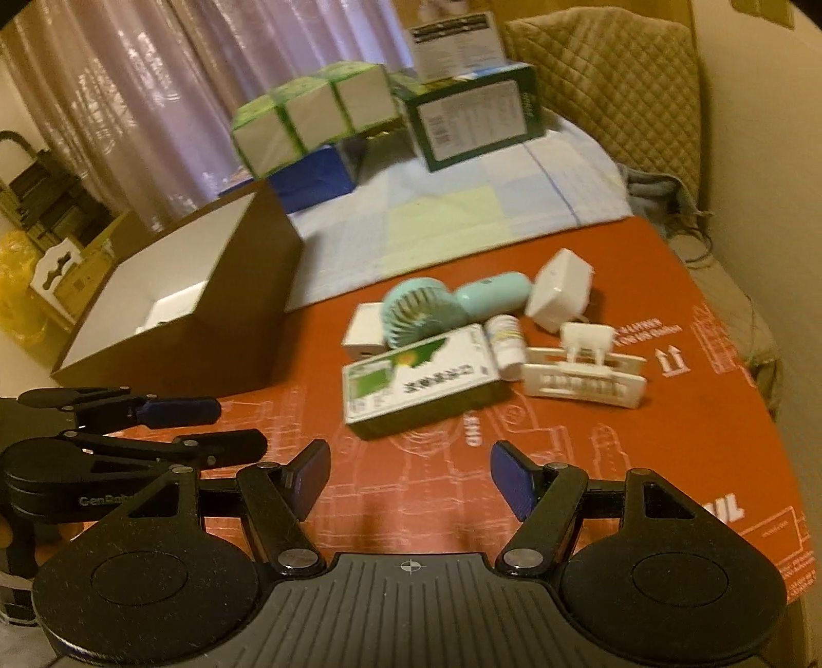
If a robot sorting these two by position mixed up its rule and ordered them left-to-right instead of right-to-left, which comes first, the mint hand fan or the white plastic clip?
The mint hand fan
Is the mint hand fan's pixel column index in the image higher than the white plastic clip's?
No
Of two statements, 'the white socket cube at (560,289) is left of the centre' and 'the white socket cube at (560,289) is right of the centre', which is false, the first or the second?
The first
